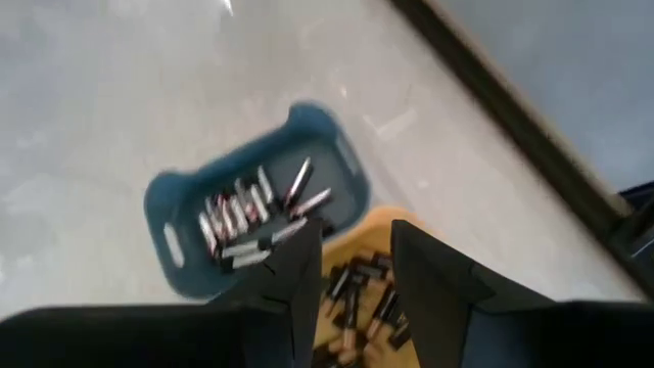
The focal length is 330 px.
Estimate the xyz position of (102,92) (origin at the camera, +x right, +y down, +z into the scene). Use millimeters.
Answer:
(-240, -99, 354)

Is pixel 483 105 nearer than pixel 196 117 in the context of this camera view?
Yes

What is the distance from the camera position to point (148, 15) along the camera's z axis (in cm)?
37.5

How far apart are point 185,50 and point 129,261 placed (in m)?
0.223

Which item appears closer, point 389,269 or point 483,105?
point 389,269

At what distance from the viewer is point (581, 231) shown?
0.255 meters

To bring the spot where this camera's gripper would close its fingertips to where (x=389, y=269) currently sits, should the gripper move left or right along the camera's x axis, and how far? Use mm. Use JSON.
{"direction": "right", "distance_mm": 40}

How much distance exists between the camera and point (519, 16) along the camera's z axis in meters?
0.317

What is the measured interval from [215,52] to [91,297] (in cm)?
26.4

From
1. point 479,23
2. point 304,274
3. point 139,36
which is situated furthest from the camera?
point 139,36

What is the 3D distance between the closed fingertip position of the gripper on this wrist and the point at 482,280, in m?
0.049

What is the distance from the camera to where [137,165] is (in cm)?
32.4

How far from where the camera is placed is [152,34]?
36.7 cm

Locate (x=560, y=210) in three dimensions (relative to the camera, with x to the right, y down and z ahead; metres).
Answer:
(0.188, 0.021, 0.261)

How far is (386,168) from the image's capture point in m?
0.289

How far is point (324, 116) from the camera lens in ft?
0.821

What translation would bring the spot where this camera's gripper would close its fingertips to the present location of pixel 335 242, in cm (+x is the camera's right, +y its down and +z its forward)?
(-0.3, 2.4, 13.1)

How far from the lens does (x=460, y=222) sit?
26.9cm

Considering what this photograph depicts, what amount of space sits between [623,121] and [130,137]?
458 millimetres

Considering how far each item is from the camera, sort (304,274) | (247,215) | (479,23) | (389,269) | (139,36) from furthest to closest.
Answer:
(139,36)
(479,23)
(247,215)
(389,269)
(304,274)

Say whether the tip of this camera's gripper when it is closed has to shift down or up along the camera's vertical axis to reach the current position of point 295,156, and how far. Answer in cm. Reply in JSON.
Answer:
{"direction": "up", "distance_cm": 4.3}

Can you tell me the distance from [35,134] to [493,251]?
1.526 feet

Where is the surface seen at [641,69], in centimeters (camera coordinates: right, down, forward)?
(28.2, -10.2, 29.2)

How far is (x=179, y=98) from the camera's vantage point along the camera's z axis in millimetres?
339

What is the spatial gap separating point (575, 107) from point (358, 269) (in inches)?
9.34

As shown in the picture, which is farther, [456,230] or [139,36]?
[139,36]

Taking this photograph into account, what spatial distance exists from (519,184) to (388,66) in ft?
0.515
